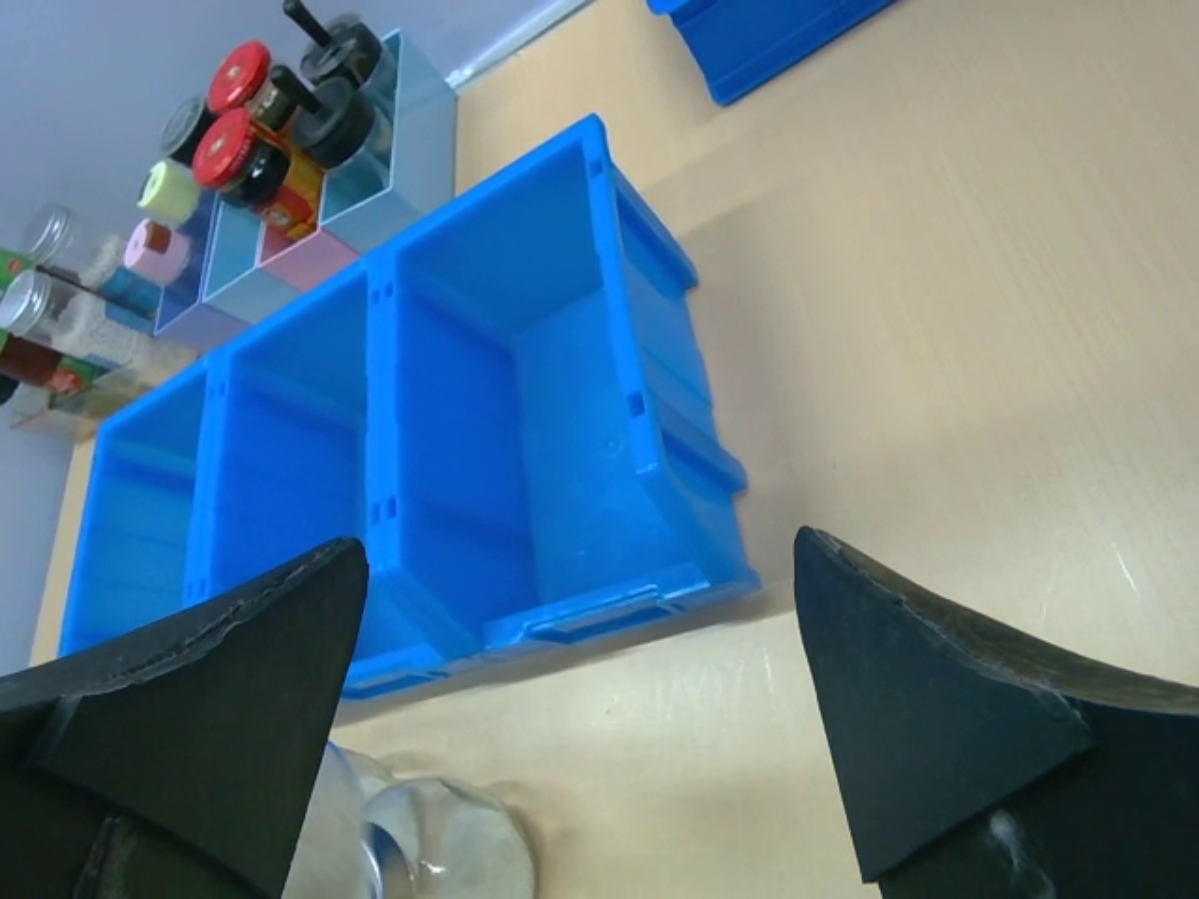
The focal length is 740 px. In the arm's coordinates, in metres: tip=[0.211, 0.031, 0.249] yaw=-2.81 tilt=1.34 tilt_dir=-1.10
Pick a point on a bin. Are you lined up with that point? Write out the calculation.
Bin: at (506, 429)
Where the gripper would land if lowered vertically: (866, 680)
Error right in the image ≈ -0.189 m
Error up in the image ≈ 0.163 m
Image right, in the arm's axes = (cos(yaw), sin(yaw)) = (cos(-2.81), sin(-2.81)) = (-0.946, -0.326)
Image up, in the arm's axes = (-sin(yaw), cos(yaw)) = (0.326, -0.946)
Move = error right · image right + error up · image up = -0.189 · (-0.946, -0.326) + 0.163 · (0.326, -0.946) = (0.232, -0.093) m
Target = tip + move = (0.211, 0.031) + (0.232, -0.093) = (0.443, -0.062) m
Distance to move = √(0.232² + (-0.093)²) = 0.250 m
Lined up (within 0.02 m)? 0.250 ≥ 0.02, so no
